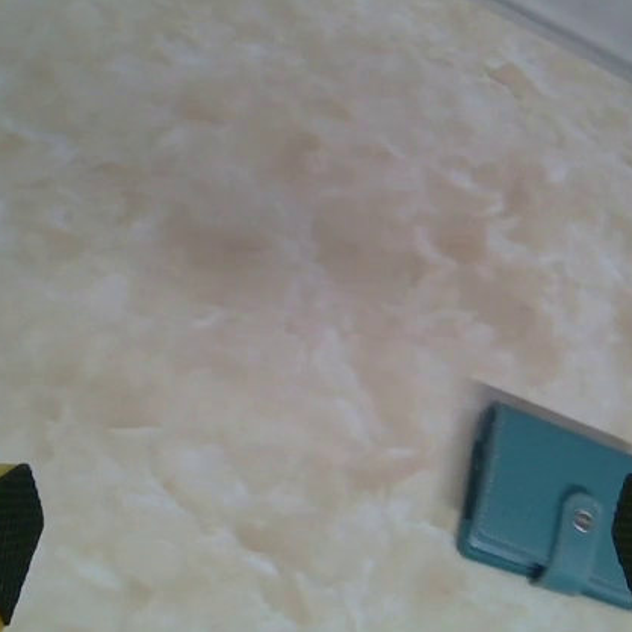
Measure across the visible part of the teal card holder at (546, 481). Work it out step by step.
Real span ≈ 7.8 cm
Edges: (538, 585), (576, 431)
Apparent span = sqrt((576 - 538)^2 + (585 - 431)^2) = 159 px
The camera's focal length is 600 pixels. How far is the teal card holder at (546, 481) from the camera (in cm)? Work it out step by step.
Depth = focal length * real span / apparent span = 600 * 7.8 / 159 = 29.4 cm
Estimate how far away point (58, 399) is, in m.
0.266
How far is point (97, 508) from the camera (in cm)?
25.5
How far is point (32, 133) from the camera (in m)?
0.307
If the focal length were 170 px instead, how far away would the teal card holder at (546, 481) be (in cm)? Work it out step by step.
Depth = focal length * real span / apparent span = 170 * 7.8 / 159 = 8.3 cm
